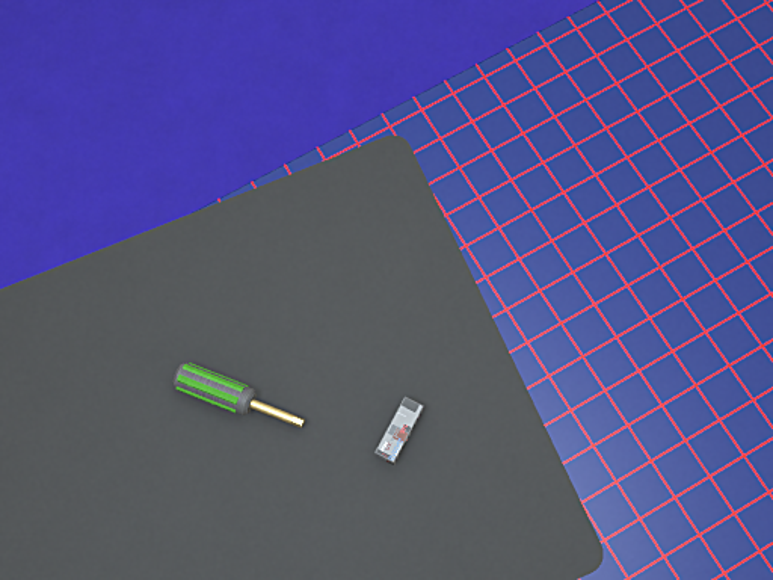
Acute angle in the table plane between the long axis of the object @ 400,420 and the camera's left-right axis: 62 deg
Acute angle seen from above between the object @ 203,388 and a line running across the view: 22 deg
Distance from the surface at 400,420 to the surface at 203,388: 18 cm
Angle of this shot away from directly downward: 18 deg
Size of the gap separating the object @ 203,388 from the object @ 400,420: 7 cm
